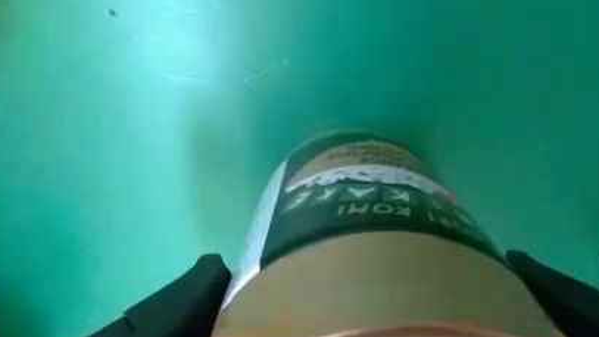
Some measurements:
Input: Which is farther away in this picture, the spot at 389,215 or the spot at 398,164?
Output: the spot at 398,164
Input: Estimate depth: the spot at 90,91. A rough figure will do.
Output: roughly 172 millimetres
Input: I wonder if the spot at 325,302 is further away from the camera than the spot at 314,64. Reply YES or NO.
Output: NO
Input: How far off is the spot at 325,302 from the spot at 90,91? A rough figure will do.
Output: roughly 142 millimetres
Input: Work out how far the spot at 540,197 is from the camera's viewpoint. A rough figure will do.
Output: roughly 182 millimetres
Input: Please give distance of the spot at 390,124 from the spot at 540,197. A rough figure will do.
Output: roughly 67 millimetres
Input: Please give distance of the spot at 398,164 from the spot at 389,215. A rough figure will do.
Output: roughly 44 millimetres
